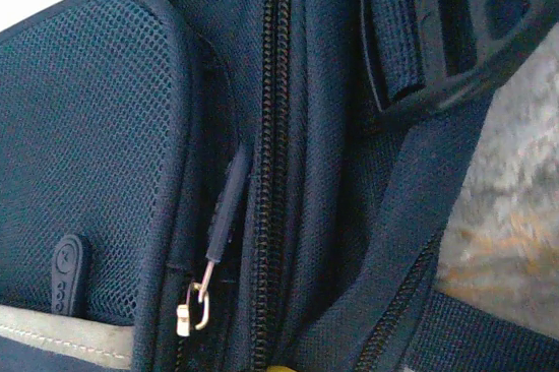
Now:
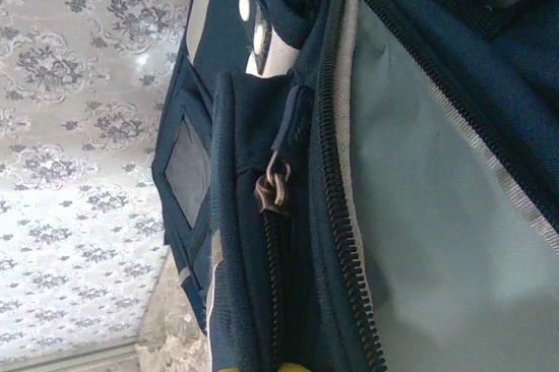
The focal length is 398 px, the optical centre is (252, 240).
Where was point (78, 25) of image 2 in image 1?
out of view
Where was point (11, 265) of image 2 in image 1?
out of view
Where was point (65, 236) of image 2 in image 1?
out of view
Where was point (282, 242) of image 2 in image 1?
moved
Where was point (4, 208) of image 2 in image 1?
out of view
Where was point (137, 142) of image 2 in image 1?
out of view
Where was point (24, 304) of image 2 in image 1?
out of view
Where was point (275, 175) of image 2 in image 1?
moved
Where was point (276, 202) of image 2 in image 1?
moved
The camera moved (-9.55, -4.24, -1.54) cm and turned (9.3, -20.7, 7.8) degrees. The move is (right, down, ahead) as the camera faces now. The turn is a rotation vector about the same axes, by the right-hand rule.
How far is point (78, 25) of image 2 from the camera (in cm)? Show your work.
Match in image 1: out of view, so can't triangulate
Depth by eye ≈ 30.5 cm
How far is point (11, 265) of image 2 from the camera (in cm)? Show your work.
Match in image 1: out of view, so can't triangulate
Depth by eye ≈ 51.8 cm
